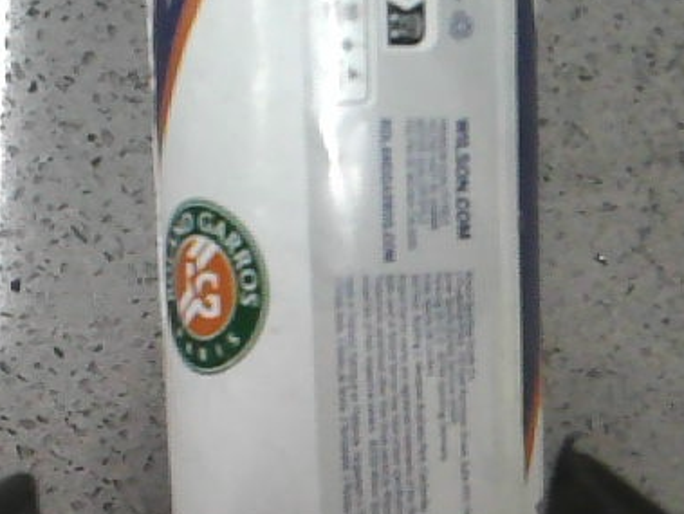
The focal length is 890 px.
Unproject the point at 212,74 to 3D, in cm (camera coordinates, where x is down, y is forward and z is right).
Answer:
(-3.0, 14.5, -2.1)

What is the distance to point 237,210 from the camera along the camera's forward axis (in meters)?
0.144

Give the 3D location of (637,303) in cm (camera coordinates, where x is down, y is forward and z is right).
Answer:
(1.2, 23.6, 7.6)

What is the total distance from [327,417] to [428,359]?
1.9cm

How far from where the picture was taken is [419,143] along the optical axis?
145 millimetres

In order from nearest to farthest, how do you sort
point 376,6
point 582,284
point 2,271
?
point 376,6
point 2,271
point 582,284

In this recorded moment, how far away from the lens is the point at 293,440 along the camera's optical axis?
0.144 m

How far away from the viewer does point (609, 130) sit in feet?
0.763

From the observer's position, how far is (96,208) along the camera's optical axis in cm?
20.2

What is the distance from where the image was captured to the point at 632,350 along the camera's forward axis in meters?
0.237

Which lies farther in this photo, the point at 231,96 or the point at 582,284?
the point at 582,284

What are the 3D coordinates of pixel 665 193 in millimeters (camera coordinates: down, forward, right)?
(-16, 237, 83)

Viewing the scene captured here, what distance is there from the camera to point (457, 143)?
14.7cm

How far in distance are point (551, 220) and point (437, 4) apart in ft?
0.321

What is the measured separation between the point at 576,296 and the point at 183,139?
123mm

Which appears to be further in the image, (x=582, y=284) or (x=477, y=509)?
(x=582, y=284)

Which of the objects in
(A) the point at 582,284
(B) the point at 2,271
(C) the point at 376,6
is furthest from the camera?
(A) the point at 582,284

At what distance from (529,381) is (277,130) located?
0.203ft

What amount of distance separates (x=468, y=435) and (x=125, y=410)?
9.2cm

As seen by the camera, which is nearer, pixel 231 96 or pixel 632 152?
pixel 231 96

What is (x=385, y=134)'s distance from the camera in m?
0.143

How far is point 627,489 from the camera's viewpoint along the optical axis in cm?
10.4

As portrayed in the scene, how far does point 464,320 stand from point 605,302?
98 mm
